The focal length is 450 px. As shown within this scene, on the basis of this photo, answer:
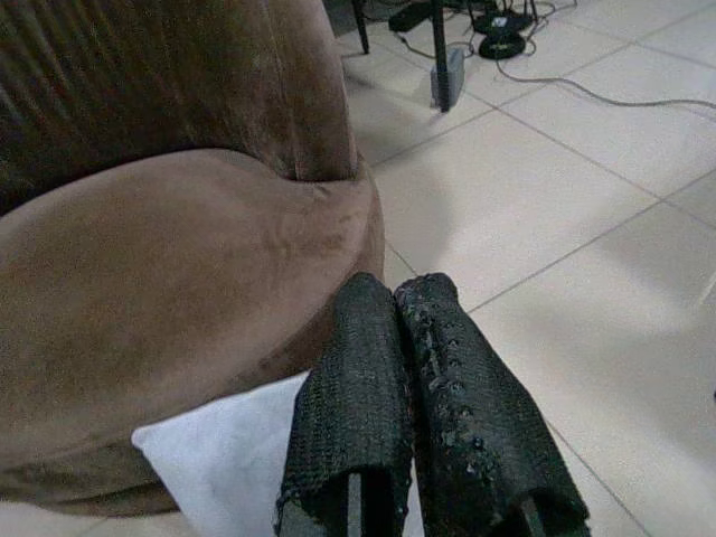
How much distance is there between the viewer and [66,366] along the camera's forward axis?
0.504 metres

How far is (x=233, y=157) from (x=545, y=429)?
0.772 metres

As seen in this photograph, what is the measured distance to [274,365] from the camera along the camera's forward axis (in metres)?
0.545

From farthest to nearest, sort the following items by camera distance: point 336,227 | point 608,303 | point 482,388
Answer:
point 608,303
point 336,227
point 482,388

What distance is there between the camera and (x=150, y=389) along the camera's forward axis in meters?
0.494

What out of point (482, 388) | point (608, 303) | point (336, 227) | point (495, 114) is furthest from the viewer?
point (495, 114)

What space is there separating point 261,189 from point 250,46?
0.639ft

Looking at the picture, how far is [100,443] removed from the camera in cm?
49.2

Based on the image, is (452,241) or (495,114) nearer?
(452,241)

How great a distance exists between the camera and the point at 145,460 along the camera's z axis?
1.752 feet

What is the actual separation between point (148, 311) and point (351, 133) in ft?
1.161

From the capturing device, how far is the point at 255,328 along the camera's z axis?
0.530 m

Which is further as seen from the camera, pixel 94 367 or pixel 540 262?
pixel 540 262

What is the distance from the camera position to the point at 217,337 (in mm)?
518

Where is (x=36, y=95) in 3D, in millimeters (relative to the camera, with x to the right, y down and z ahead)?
(-515, -274, 735)

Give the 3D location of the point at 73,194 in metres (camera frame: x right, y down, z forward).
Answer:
(-0.475, -0.119, 0.764)

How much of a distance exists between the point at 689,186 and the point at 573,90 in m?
0.490

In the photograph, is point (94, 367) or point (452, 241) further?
point (452, 241)

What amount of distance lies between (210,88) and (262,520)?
595mm

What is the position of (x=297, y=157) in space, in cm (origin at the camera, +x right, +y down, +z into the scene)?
(-8.3, -15.3, 64.6)

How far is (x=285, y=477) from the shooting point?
0.057 metres

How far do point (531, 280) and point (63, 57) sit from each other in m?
0.931

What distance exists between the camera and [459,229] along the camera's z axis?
107.1cm
